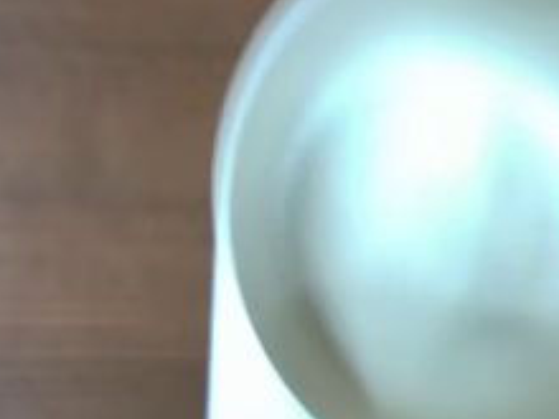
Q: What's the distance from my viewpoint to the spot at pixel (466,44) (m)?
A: 0.282 m
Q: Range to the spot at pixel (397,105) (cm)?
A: 29.0 cm
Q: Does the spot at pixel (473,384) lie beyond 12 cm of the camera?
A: Yep
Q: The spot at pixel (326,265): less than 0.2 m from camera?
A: Nope
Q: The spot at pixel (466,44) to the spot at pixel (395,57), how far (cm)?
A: 2.6 cm
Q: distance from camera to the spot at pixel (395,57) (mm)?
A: 280 mm
